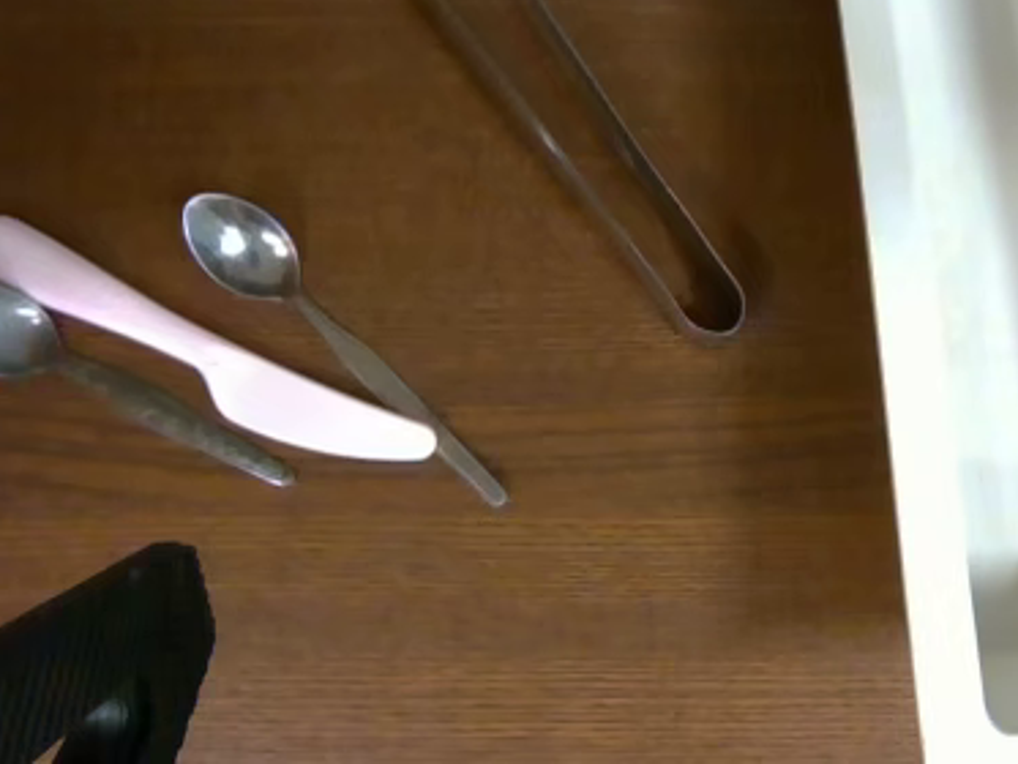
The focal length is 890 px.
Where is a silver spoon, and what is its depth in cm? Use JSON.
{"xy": [238, 241], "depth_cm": 28.2}
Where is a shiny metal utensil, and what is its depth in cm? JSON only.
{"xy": [705, 317], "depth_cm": 30.0}
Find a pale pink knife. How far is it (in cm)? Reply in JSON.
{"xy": [268, 399], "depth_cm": 28.7}
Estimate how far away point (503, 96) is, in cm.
31.5
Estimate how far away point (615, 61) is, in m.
0.320
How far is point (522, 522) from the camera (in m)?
0.284
